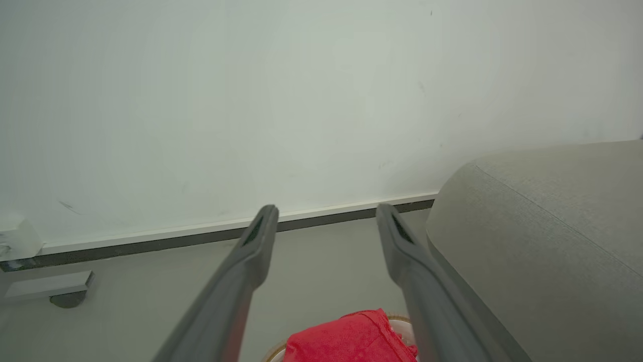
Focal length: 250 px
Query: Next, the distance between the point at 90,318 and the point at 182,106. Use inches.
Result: Estimated: 20.3 inches.
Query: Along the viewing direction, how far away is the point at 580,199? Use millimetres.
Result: About 387 millimetres from the camera.
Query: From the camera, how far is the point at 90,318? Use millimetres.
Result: Around 520 millimetres.
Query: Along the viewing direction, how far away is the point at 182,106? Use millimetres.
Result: I'd estimate 518 millimetres.
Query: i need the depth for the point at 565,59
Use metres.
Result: It's 0.721 metres away.
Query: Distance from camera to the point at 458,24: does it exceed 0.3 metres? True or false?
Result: True
